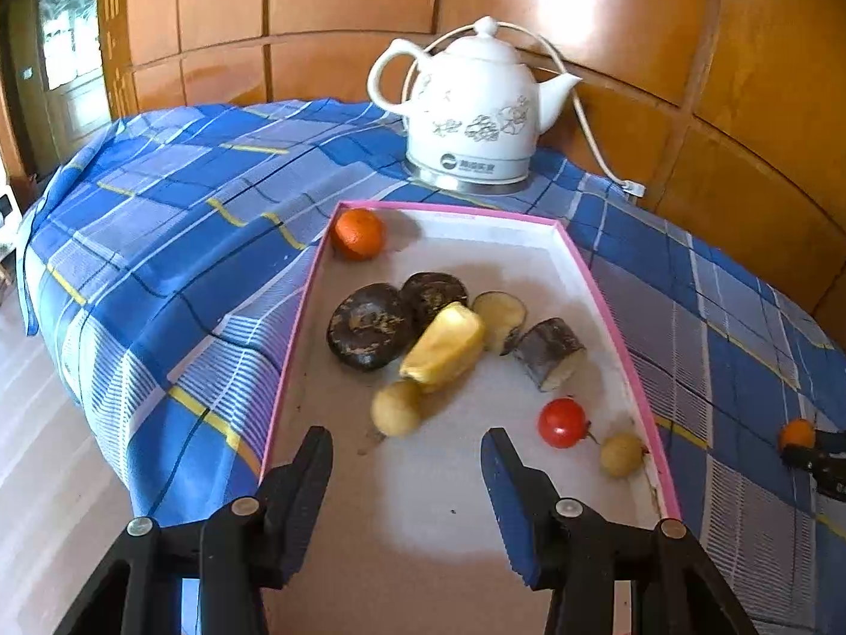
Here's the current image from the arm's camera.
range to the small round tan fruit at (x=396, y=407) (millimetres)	169
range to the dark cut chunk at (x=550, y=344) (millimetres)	185
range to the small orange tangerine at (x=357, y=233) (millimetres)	252
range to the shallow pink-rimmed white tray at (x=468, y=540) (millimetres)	147
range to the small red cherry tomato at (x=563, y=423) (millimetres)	167
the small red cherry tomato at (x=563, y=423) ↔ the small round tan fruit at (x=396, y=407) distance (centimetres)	8.2
